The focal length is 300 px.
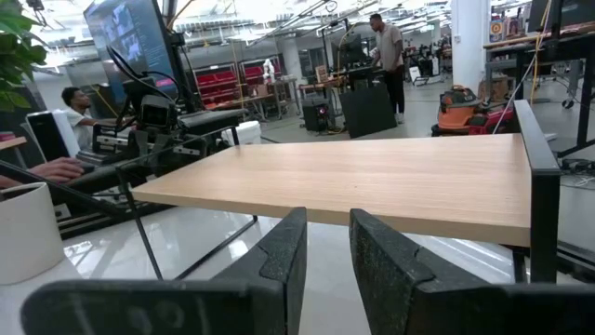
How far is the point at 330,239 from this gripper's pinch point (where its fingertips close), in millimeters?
352

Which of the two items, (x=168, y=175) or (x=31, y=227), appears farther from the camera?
(x=31, y=227)

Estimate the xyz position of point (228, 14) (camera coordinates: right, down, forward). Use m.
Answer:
(-0.991, -2.004, 3.901)

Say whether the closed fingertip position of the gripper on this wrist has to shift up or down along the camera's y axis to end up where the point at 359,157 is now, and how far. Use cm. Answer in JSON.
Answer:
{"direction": "up", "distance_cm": 3.3}

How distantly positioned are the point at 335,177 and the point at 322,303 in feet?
0.47

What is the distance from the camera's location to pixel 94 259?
53.2 centimetres

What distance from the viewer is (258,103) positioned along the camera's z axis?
4231 millimetres

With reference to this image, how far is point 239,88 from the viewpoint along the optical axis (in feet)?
13.05

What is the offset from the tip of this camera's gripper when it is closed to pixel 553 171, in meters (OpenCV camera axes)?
(0.109, -0.019, 0.037)

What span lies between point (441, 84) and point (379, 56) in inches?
55.97

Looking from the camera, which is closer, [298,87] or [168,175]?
[168,175]

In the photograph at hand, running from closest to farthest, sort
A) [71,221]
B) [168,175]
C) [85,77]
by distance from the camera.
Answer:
[168,175], [71,221], [85,77]

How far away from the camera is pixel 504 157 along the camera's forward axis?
0.25m

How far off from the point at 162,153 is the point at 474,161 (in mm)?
474

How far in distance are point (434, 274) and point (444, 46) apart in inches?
186.66

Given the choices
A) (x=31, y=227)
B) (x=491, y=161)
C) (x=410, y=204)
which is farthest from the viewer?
(x=31, y=227)

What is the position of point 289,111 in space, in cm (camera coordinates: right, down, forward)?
(-23.1, -85.8, 438.2)

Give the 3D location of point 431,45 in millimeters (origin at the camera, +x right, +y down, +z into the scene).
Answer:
(1706, -1713, 4144)

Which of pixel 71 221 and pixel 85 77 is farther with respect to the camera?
pixel 85 77

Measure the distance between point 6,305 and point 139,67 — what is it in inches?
42.89

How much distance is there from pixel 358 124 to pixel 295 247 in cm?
334.5

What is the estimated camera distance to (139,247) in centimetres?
53.8

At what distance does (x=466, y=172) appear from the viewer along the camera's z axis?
24.3cm

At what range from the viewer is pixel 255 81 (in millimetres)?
4137

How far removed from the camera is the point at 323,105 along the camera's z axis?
3782 millimetres

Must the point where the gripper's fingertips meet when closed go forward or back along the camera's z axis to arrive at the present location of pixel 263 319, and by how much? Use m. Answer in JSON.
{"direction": "back", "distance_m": 0.064}

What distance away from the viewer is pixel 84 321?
3.7 centimetres
